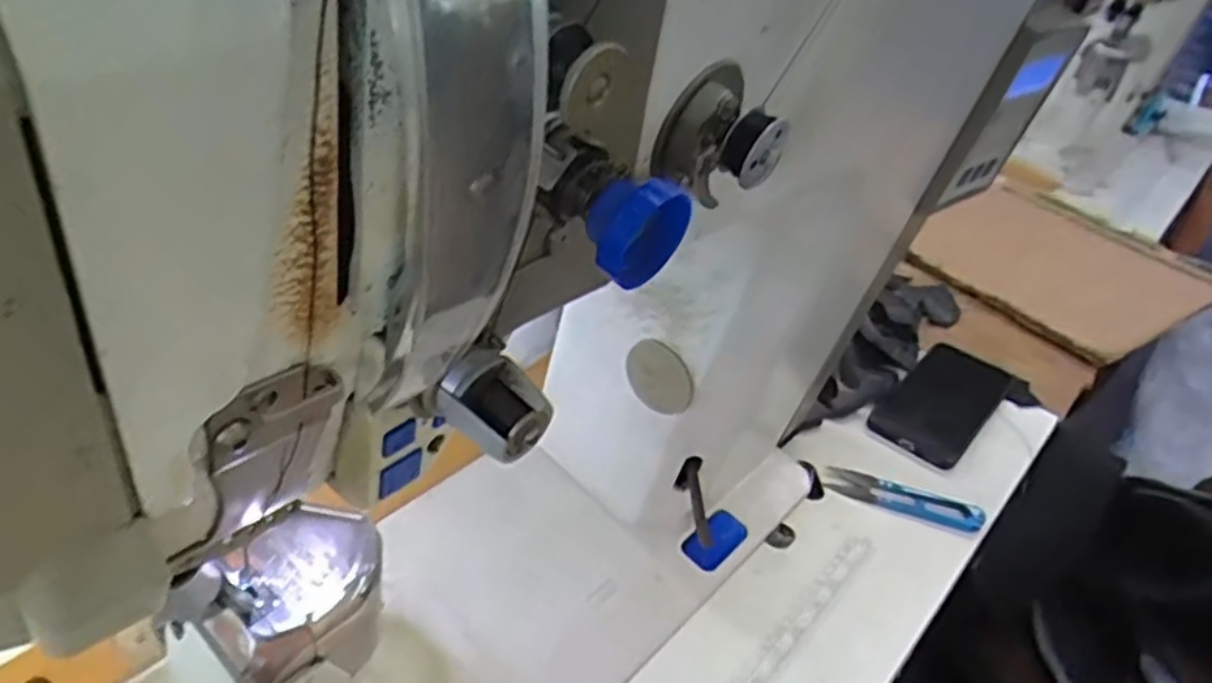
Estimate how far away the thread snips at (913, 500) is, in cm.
62.6
